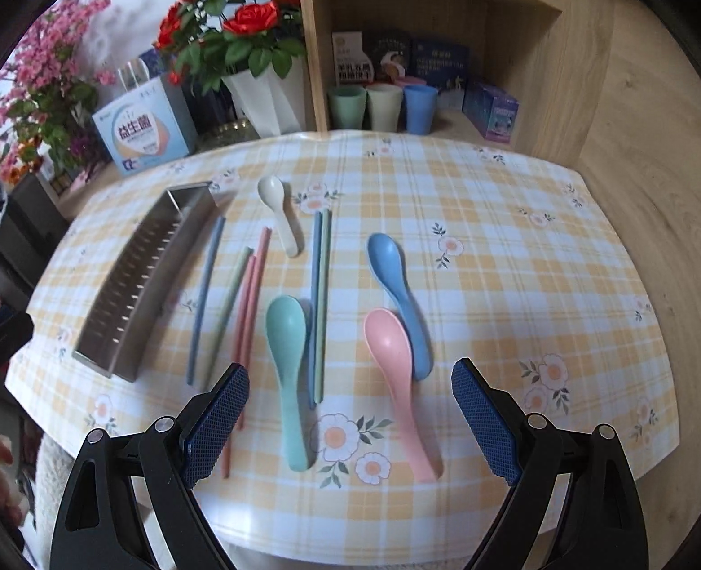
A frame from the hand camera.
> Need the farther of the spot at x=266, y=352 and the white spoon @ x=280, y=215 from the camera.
The white spoon @ x=280, y=215.
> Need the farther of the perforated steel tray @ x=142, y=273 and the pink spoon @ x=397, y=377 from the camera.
The perforated steel tray.
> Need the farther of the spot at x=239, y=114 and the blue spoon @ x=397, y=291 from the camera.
The spot at x=239, y=114.
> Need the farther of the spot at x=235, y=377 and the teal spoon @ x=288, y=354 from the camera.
The teal spoon @ x=288, y=354.
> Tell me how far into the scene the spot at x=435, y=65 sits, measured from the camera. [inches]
20.3 in.
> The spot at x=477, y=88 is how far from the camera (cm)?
49.1 cm.
